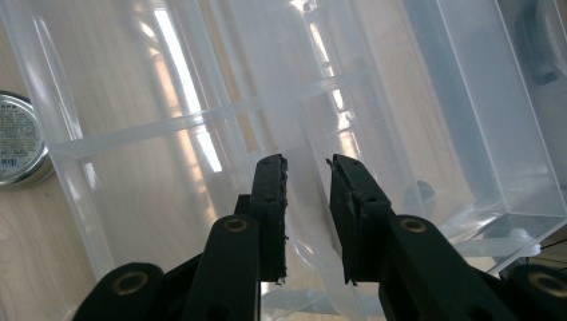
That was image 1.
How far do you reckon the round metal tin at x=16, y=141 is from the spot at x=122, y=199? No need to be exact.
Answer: 8cm
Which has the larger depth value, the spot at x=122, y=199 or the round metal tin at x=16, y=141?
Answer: the spot at x=122, y=199
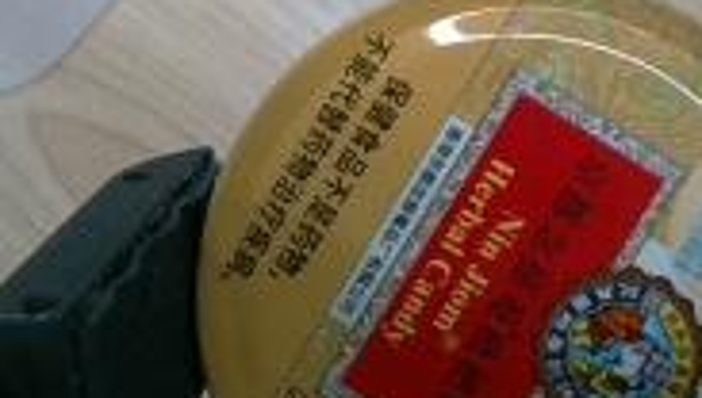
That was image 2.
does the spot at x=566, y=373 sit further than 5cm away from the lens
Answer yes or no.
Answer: yes
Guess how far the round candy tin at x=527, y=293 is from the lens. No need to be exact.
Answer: 8cm
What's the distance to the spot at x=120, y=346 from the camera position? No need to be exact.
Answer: 7cm
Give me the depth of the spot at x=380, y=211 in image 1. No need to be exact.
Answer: 8cm
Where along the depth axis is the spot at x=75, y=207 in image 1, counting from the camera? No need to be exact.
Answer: 22cm
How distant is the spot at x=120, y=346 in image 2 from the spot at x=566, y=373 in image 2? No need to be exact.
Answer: 4cm
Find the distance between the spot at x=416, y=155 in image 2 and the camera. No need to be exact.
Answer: 8cm
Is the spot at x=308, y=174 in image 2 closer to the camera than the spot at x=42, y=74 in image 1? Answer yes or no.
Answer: yes
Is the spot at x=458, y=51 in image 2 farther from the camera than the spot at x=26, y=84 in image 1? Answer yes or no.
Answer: no
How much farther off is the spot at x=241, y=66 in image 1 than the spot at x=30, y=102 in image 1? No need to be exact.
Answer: 8cm
